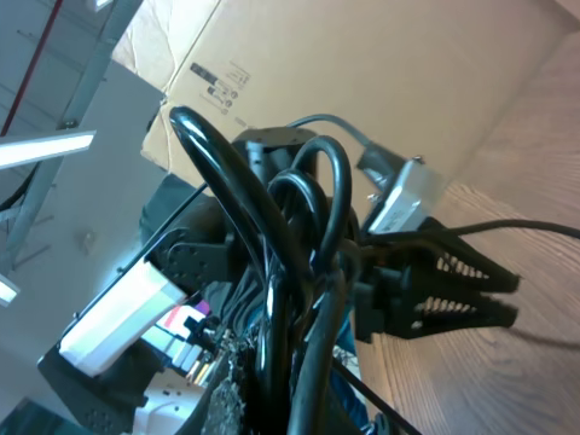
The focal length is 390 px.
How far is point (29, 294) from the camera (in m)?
3.695
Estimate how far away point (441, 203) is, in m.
0.924
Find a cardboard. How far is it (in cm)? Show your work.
Location: (416, 67)
Endpoints: (166, 93), (522, 83)
Span in the image = sqrt((522 - 166)**2 + (93 - 83)**2) = 356 px
Physical span ~ 82.7 cm
Depth = focal length * physical span / span in the image = 390 * 82.7 / 356 = 90.6 cm
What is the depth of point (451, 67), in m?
0.888
